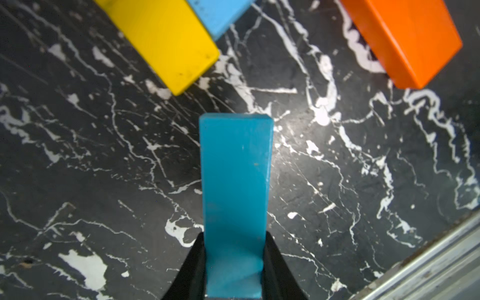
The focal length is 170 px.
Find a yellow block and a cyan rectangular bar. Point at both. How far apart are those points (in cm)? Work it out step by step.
Yellow block: pixel (160, 25), depth ≈ 7.2 cm
Cyan rectangular bar: pixel (229, 254), depth ≈ 7.6 cm
Gap across the image ≈ 9.9 cm
Depth gap = 7.6 - 7.2 = 0.4 cm
Distance = √(gap across the image² + depth gap²) = √(9.9² + 0.4²) = 9.9 cm
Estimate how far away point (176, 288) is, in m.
0.060
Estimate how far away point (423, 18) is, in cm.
8.2
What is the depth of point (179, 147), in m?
0.104
